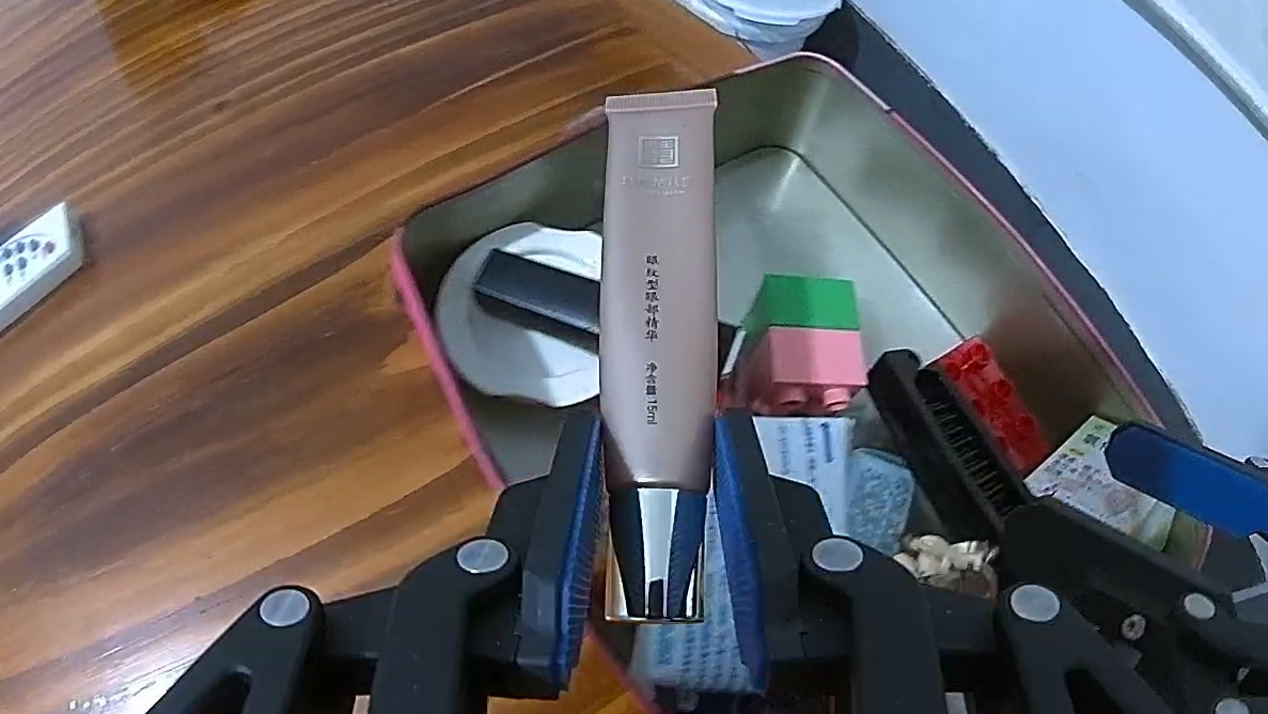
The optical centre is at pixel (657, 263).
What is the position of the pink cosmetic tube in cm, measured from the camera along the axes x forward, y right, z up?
(13.2, 0.3, -0.7)
